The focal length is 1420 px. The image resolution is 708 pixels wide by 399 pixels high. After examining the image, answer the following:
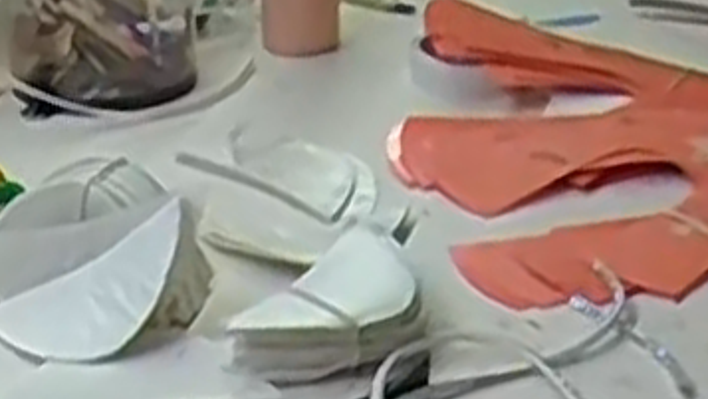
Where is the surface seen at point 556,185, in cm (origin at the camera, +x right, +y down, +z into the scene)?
(12.8, -0.9, 91.2)

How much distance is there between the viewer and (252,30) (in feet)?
3.824

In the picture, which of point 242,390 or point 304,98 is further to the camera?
point 304,98

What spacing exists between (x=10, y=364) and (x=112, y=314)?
0.188ft

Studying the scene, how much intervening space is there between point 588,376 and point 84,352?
0.835ft

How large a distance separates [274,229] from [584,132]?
9.88 inches

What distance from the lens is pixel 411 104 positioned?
1070 mm

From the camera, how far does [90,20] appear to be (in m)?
1.038

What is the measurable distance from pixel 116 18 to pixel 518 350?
1.513 feet

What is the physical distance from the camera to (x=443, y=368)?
72.9 cm

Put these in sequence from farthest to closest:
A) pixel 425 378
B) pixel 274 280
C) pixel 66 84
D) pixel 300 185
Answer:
pixel 66 84
pixel 300 185
pixel 274 280
pixel 425 378

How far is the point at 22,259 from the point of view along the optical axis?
0.766 meters

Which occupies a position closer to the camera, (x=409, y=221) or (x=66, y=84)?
(x=409, y=221)

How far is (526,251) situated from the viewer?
83.9 cm

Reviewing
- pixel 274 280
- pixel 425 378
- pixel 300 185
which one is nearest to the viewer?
pixel 425 378

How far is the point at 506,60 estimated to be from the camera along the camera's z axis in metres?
1.053

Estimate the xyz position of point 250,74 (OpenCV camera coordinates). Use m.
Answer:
(-0.080, -0.097, 1.093)

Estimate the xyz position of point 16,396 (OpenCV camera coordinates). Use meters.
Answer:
(-0.165, 0.097, 0.689)

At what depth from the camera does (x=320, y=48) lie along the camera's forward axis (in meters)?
1.163

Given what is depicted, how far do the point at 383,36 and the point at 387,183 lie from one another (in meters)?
0.299

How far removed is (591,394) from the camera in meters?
0.702

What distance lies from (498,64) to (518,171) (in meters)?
0.133

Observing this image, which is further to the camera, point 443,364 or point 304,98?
point 304,98
